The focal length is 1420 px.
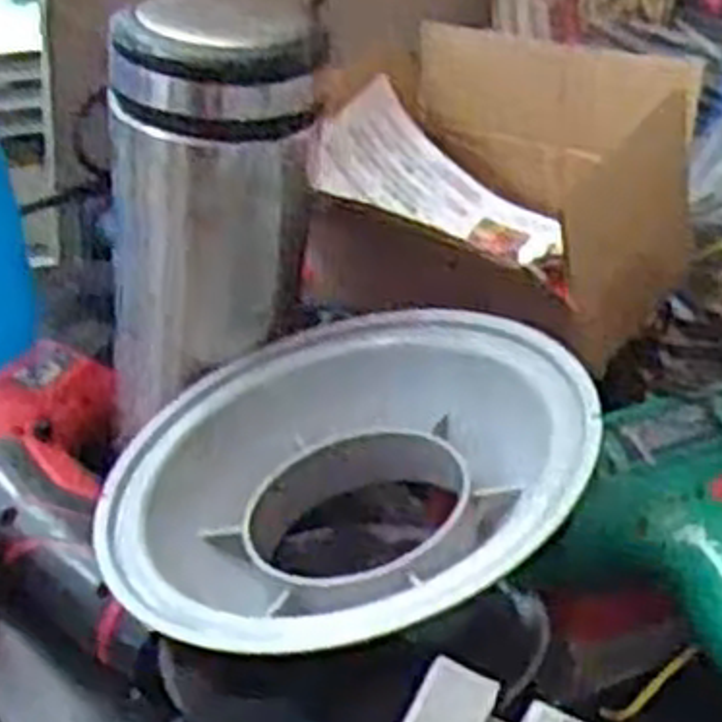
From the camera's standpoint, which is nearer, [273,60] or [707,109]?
[273,60]

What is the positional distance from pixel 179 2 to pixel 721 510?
239mm

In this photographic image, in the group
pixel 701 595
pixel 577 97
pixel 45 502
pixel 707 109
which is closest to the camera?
pixel 701 595

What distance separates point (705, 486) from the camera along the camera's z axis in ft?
1.542

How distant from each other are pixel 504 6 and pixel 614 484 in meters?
0.379

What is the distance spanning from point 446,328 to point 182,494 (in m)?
0.100

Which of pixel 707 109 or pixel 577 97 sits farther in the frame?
pixel 707 109

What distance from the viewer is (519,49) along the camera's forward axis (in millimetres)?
572

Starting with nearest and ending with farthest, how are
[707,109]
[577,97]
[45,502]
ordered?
[45,502], [577,97], [707,109]

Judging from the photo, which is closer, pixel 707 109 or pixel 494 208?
pixel 494 208

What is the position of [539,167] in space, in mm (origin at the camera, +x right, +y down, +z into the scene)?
(73, -79, 593)

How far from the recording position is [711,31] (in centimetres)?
68.9

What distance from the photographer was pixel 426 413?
0.472 meters

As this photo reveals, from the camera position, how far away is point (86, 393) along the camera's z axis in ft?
1.821

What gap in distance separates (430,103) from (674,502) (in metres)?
0.226

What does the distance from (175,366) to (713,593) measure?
0.203 meters

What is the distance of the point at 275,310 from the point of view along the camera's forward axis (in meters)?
0.501

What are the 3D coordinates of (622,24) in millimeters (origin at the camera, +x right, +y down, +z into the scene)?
(126, -162, 702)

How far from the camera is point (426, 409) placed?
1.549ft

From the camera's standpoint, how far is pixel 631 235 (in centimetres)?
51.5

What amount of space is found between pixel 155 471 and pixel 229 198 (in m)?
0.093

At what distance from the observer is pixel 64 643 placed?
47.7cm

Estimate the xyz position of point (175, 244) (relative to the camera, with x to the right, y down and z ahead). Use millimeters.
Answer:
(-64, -40, 488)
